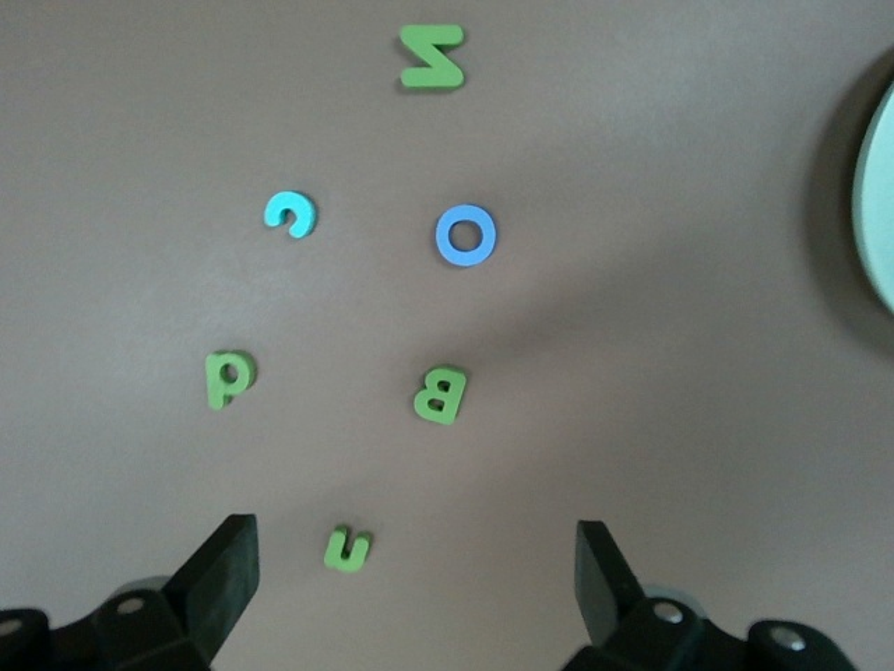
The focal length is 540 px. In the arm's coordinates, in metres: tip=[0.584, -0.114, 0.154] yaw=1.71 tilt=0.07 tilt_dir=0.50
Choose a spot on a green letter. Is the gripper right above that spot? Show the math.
Green letter: pixel (436, 404)
Spot straight below the gripper: (427, 411)
Offset right in the picture: about 0.005 m
Offset up in the picture: about 0.001 m
Picture right, in the arm's axes = (cos(yaw), sin(yaw)) = (cos(1.71), sin(1.71)) = (-0.139, 0.990)
Picture up, in the arm's axes = (-sin(yaw), cos(yaw)) = (-0.990, -0.139)
Move = offset right * picture right + offset up * picture up = 0.005 * (-0.139, 0.990) + 0.001 * (-0.990, -0.139) = (-0.002, 0.005) m
Goal = tip + move = (0.584, -0.114) + (-0.002, 0.005) = (0.582, -0.109) m
Distance to move = sqrt((-0.002)^2 + 0.005^2) = 0.005 m
Lined up (within 0.02 m)? 0.005 < 0.02, so yes
